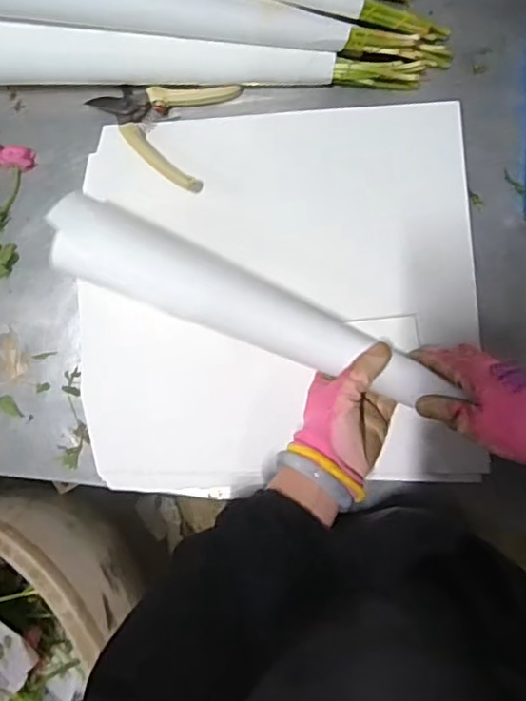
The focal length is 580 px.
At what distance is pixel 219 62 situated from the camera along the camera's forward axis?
0.57m

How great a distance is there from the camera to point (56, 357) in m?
0.60

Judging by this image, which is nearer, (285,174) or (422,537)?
(422,537)

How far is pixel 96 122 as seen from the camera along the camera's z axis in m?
0.60

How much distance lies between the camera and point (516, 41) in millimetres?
593

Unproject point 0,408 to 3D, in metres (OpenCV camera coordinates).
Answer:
(-0.279, 0.060, 0.608)

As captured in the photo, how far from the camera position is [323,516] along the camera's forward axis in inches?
17.70

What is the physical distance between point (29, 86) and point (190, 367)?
0.37m

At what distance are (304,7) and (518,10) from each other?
237 mm

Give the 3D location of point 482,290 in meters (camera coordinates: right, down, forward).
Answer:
(0.211, -0.060, 0.571)

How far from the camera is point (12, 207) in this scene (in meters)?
0.61

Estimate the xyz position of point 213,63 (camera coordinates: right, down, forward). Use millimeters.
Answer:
(-52, -301, 570)

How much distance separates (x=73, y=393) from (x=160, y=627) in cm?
30.7

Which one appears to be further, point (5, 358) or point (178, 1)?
point (5, 358)

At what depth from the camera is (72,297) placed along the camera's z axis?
599 mm

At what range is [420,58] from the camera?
1.908 feet

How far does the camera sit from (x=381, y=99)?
601mm

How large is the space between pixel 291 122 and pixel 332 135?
46 millimetres

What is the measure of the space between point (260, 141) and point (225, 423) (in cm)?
29.6

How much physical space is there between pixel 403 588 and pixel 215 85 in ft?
1.62
